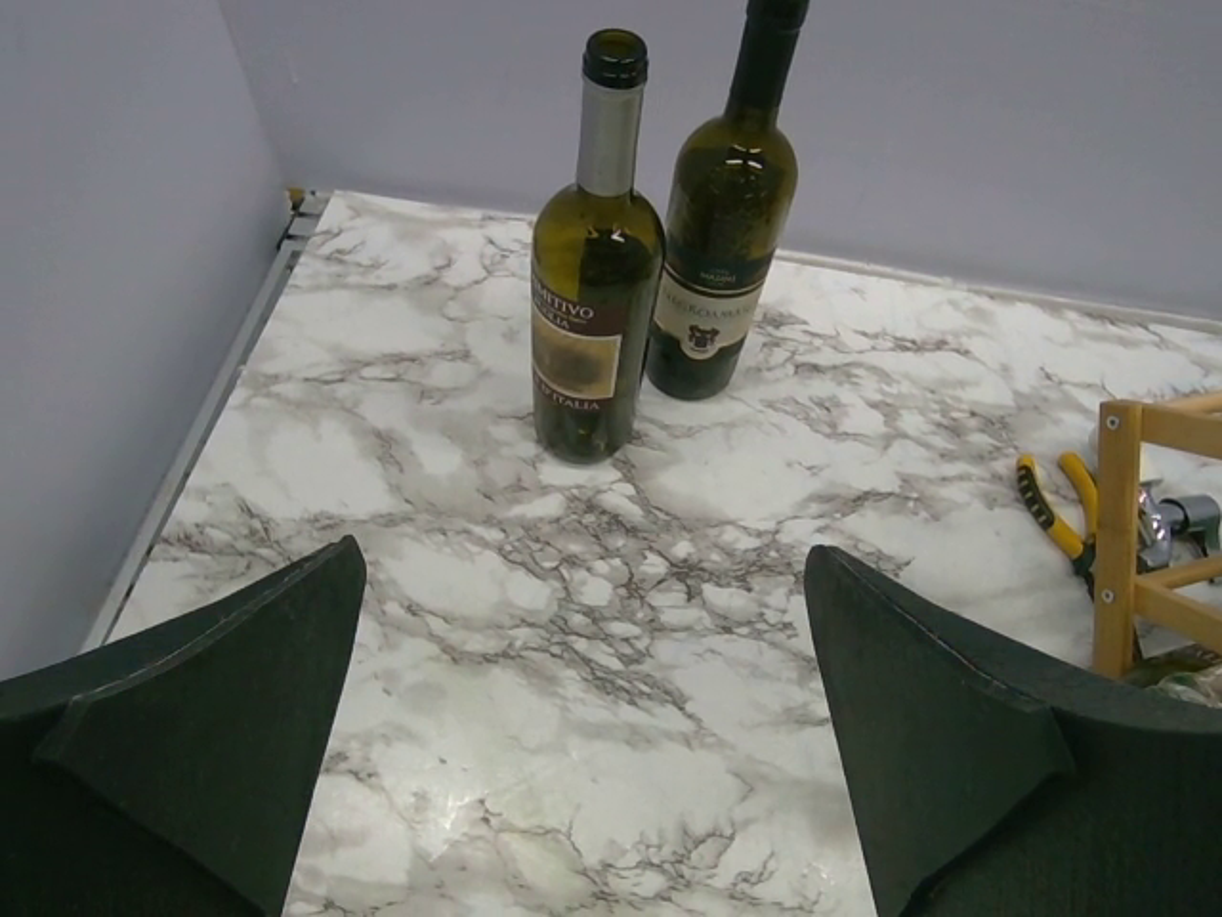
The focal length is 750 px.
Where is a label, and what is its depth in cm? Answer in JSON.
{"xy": [575, 335], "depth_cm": 42.5}
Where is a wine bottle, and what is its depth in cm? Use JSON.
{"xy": [736, 170], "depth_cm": 42.3}
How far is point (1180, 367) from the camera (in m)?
0.656
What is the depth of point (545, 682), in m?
0.466
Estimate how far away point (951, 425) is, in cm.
60.0
